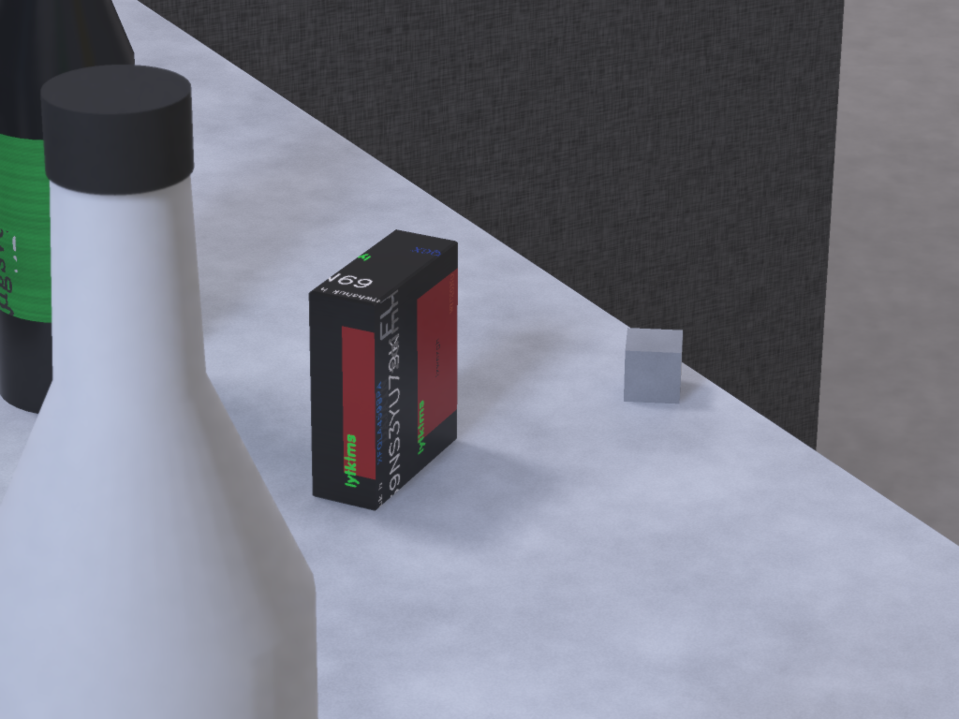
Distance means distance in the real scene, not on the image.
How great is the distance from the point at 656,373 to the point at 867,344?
89.65 inches

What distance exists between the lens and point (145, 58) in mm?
1526

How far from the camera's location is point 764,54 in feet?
7.27

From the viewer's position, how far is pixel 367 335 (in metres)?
1.03

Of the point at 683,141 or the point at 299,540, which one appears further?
the point at 683,141

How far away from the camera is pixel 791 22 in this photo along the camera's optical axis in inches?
87.28

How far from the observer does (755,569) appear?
1021 millimetres

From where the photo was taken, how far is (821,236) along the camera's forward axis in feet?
7.59

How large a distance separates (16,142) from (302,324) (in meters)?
0.17

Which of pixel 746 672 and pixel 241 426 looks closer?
pixel 746 672

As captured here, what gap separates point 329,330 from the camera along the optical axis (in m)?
1.04

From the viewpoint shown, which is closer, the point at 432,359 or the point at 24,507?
the point at 24,507

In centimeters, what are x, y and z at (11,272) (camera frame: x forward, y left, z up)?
(111.1, 18.0, 3.3)

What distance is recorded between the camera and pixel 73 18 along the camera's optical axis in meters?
1.07

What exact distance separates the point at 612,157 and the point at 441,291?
1117 millimetres

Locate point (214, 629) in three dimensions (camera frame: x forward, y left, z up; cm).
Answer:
(59.5, 5.5, -5.6)

